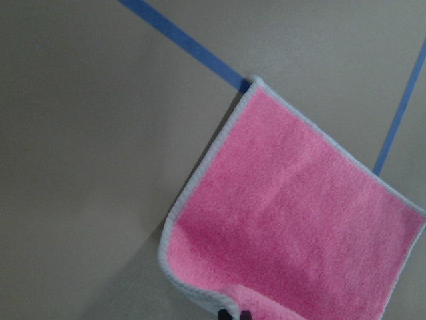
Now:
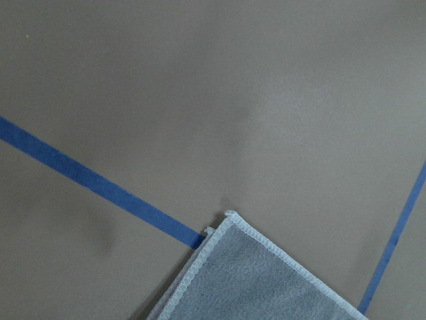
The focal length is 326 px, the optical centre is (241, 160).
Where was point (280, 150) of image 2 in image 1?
[302, 18]
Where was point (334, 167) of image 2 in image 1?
[348, 39]
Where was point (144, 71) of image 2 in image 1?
out of view
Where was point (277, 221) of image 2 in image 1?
[303, 83]
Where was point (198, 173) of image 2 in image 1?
[235, 32]
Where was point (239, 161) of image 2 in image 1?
[269, 24]
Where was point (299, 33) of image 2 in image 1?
out of view
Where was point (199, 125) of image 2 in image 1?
out of view
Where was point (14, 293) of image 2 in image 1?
[89, 125]
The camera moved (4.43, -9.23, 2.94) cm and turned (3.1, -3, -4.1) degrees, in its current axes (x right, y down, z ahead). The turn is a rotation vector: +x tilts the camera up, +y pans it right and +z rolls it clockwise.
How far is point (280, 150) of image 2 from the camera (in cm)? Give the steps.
In image 1: (302, 18)
Lens distortion: small
Without the rotation = (302, 18) rotated by (-3.1, 3, 4.1) degrees = (328, 42)
Disparity in y = 42 − 150 = -108 px
Pixels from centre = 42 − 160 = -118 px
Depth = (focal length × move down − pixels from centre × move ahead) ÷ disparity = (326 × (-9.23) − (-118) × 2.94) ÷ (-108) = (-3008.98 − (-346.92)) ÷ (-108) = -2662.06 ÷ (-108) = 24.6 cm
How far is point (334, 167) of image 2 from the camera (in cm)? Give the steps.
In image 1: (348, 39)
Lens distortion: small
Without the rotation = (348, 39) rotated by (-3.1, 3, 4.1) degrees = (373, 65)
Disparity in y = 65 − 167 = -102 px
Pixels from centre = 65 − 160 = -95 px
Depth = (focal length × move down − pixels from centre × move ahead) ÷ disparity = (326 × (-9.23) − (-95) × 2.94) ÷ (-102) = (-3008.98 − (-279.3)) ÷ (-102) = -2729.68 ÷ (-102) = 26.8 cm
